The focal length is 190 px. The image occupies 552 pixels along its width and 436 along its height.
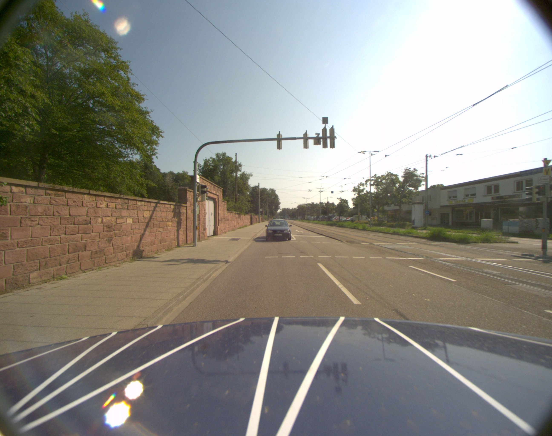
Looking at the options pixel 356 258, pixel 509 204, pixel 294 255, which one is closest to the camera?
pixel 356 258

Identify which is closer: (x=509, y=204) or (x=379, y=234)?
(x=379, y=234)

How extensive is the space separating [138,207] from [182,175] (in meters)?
76.6

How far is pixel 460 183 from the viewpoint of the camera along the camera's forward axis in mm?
30259

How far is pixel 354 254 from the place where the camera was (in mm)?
9037

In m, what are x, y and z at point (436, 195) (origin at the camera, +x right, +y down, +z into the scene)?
(28.57, -4.48, 34.69)

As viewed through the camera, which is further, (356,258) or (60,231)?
(356,258)

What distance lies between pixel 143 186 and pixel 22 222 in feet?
39.1

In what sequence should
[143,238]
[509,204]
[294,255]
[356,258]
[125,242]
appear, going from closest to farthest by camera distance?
1. [125,242]
2. [143,238]
3. [356,258]
4. [294,255]
5. [509,204]

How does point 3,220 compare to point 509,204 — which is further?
point 509,204

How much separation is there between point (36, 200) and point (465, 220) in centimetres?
4522

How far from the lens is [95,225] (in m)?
5.14

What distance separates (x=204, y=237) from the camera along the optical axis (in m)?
12.5

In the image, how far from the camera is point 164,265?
21.3ft

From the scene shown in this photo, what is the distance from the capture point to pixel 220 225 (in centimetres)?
1577

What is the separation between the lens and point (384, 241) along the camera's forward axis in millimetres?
13869

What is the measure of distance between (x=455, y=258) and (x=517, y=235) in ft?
57.7

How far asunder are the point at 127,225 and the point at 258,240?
8.72m

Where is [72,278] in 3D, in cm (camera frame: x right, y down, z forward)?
(-478, 135, 452)

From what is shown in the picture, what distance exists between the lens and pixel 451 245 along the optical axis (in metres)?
11.9

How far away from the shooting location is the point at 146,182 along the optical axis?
14.0m

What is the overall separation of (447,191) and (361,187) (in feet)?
51.7

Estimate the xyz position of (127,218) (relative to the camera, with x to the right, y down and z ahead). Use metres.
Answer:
(-4.79, -0.04, 6.21)
